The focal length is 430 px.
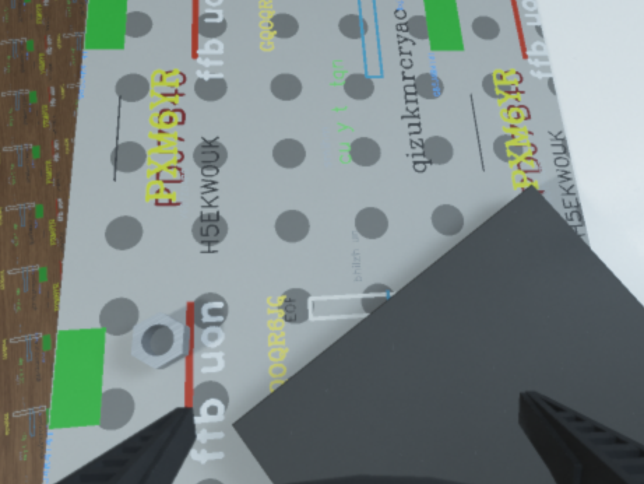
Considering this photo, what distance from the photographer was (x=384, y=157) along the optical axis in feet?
0.92

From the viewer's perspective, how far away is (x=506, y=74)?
305 millimetres

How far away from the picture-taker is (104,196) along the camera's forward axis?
0.27 metres

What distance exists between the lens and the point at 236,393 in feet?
0.77

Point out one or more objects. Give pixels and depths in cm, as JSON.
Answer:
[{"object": "box", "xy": [475, 363], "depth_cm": 22.3}, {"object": "nut", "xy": [147, 333], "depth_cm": 23.6}]

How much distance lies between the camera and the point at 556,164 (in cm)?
28.5

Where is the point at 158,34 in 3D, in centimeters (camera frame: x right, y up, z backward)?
(-10.9, 13.9, -30.2)

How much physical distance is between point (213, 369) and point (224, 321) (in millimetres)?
27

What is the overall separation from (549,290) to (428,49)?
0.613ft

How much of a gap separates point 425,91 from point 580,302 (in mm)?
169

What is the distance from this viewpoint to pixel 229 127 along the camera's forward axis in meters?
0.28

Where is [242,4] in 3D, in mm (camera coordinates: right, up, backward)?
(-55, 165, -312)

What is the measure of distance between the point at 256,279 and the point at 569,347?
0.593ft

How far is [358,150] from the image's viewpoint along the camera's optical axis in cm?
28.3

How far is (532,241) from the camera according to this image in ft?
0.80
